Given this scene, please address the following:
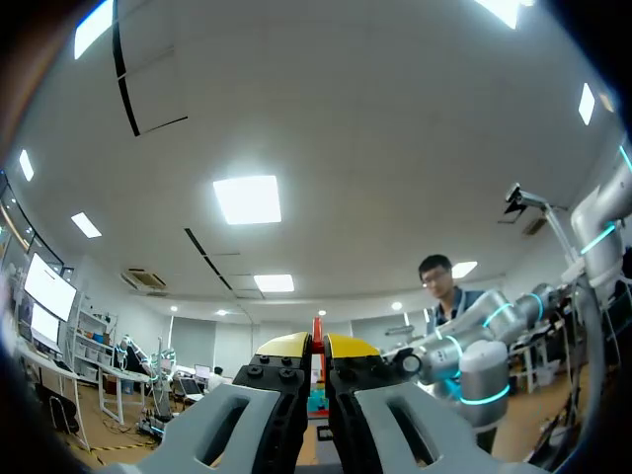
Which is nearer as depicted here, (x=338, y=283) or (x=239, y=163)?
(x=239, y=163)

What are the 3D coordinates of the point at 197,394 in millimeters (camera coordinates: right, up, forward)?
(-1466, -1799, 1688)

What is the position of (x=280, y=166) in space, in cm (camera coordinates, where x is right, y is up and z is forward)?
(-32.3, 63.5, 160.3)

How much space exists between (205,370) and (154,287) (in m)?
2.542

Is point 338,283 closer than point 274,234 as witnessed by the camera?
No

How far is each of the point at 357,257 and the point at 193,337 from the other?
5.124 meters

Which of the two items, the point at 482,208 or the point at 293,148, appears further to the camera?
the point at 482,208

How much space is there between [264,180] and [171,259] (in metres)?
2.102

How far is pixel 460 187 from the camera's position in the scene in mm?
1832

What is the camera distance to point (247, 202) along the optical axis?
6.118 feet

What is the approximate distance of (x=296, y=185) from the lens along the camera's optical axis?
5.857 ft

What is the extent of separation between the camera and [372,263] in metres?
3.044

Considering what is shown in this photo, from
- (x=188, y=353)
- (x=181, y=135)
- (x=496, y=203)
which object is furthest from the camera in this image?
(x=188, y=353)

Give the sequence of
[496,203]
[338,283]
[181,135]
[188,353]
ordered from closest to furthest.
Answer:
1. [181,135]
2. [496,203]
3. [338,283]
4. [188,353]

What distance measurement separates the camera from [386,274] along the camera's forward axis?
339.9 centimetres

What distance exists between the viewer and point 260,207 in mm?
1942

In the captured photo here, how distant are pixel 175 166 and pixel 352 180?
159.9cm

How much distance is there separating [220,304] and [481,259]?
556.0 cm

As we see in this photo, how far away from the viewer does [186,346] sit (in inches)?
177.54

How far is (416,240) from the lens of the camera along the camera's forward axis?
2646mm

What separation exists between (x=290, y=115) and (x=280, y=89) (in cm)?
21.1

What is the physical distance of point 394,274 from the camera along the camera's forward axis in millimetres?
3451

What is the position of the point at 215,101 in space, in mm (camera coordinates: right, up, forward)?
(-719, 982, 1051)
